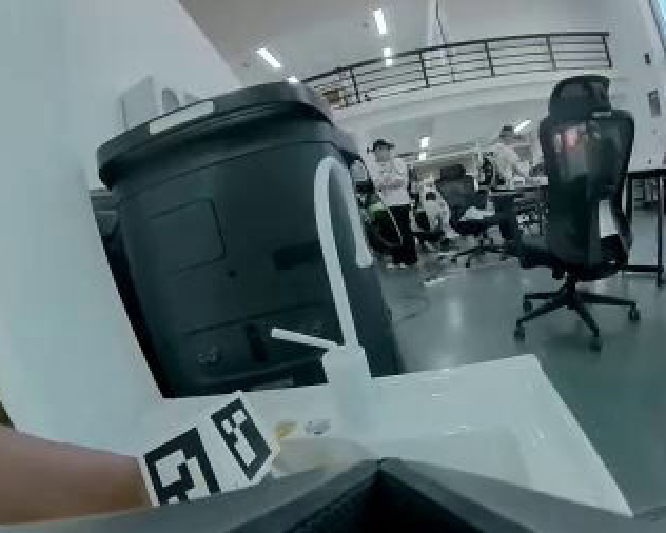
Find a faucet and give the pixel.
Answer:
(336, 239)

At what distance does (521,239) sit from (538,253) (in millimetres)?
116

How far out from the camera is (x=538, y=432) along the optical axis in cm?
27.1

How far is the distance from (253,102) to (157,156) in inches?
8.51

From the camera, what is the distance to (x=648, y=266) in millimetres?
1586

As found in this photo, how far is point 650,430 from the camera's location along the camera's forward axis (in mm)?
611

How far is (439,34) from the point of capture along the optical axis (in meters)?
4.671

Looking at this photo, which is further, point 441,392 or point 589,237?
point 589,237

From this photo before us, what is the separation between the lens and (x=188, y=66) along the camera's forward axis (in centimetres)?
225.2

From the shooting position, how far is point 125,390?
1.732ft

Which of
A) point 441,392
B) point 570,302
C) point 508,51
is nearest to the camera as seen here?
point 441,392

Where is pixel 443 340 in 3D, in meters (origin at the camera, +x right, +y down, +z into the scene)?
(0.607, 0.404, 1.641)

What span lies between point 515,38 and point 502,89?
36.92 inches

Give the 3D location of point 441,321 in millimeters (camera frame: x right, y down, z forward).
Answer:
(682, 342, 1898)

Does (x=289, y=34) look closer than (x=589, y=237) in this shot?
No

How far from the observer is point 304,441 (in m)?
0.380

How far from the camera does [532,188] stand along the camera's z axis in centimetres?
302.2

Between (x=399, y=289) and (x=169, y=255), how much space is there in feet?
7.684
